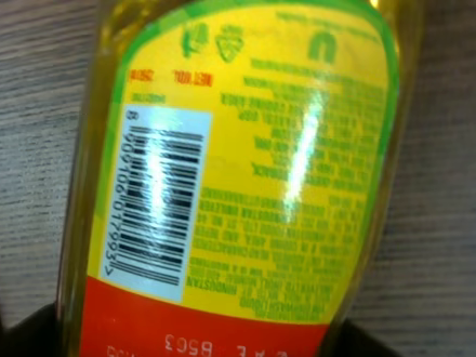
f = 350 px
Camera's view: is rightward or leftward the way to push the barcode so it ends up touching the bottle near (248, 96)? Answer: rightward
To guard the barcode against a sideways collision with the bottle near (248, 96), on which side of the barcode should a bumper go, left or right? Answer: right
